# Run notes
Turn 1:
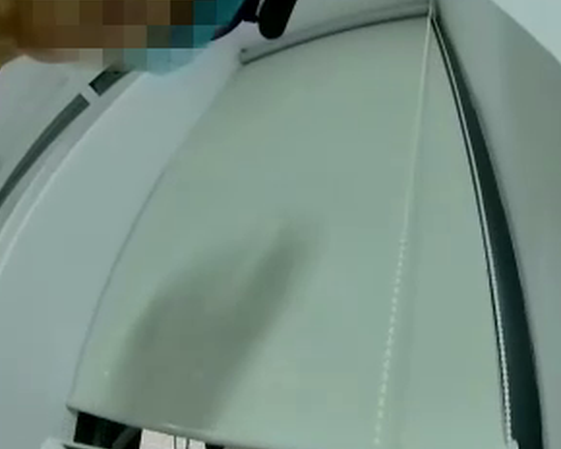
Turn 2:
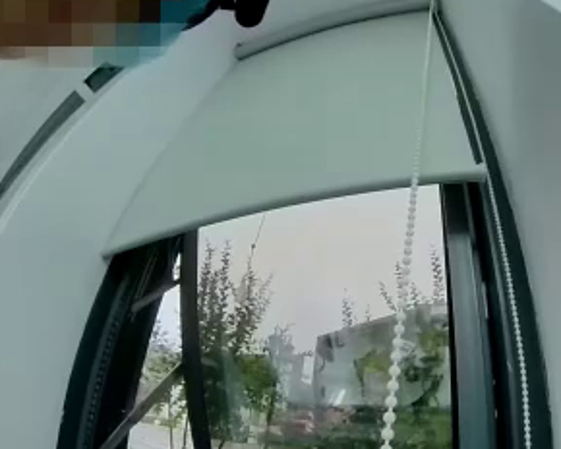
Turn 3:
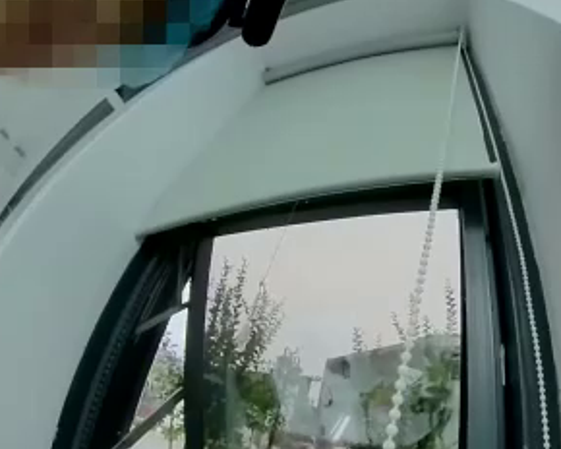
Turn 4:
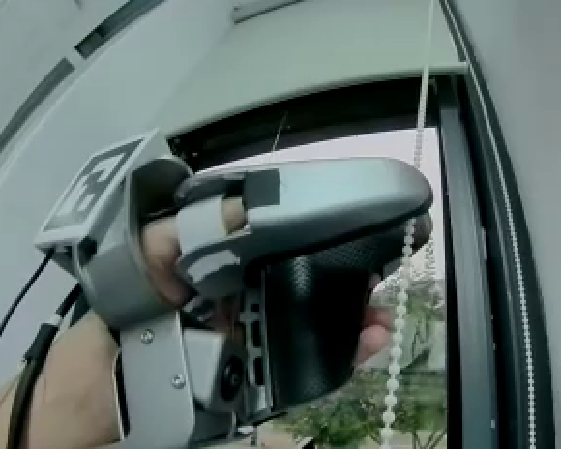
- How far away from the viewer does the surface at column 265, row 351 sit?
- Close to 13.0 cm.
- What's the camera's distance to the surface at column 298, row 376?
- Roughly 12.3 cm from the viewpoint.
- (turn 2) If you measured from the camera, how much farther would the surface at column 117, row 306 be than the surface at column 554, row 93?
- Just about 46.3 cm.
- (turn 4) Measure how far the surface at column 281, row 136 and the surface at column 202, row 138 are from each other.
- About 20.7 cm apart.
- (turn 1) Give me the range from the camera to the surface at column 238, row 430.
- 29.4 cm.
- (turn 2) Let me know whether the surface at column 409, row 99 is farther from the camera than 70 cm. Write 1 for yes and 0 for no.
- 0
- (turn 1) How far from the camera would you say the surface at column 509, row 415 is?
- That's 16.8 cm.
